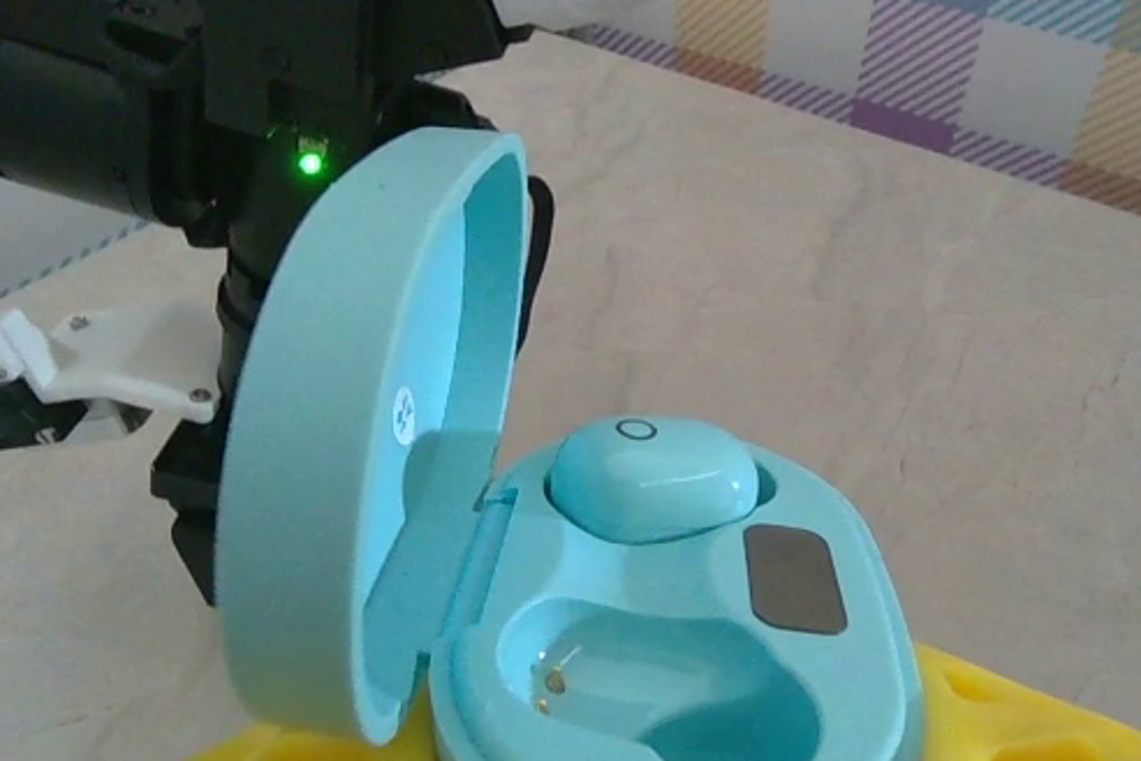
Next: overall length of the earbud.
2.1 centimeters
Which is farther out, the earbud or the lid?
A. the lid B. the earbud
B
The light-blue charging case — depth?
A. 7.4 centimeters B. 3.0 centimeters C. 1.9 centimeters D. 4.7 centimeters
A
